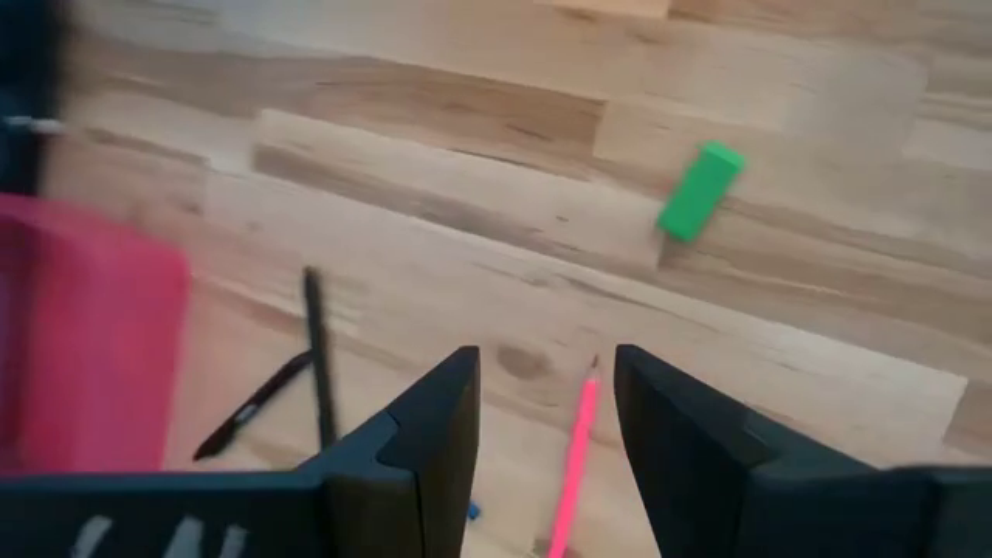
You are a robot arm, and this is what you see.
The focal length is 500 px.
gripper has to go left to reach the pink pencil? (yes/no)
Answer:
No.
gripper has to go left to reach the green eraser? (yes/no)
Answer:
No.
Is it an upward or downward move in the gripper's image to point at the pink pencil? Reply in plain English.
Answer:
Direction: down.
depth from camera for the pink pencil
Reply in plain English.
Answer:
Approximately 27.8 cm.
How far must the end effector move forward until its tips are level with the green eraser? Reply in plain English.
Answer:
It's 15.3 cm.
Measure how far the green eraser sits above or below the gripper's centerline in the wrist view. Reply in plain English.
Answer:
Just 2.2 cm up.
